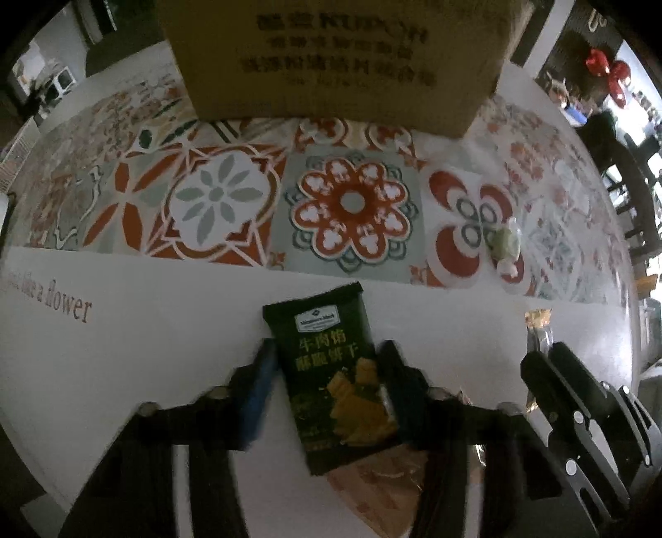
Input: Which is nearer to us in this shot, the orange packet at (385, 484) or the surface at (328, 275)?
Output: orange packet at (385, 484)
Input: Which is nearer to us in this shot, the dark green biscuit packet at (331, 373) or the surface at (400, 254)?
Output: dark green biscuit packet at (331, 373)
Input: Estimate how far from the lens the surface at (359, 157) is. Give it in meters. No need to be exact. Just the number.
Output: 0.16
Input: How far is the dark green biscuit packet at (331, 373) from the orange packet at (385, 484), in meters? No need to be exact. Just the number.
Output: 0.06
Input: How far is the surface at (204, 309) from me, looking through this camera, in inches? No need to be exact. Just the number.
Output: 5
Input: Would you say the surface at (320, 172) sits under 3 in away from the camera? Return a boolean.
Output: False
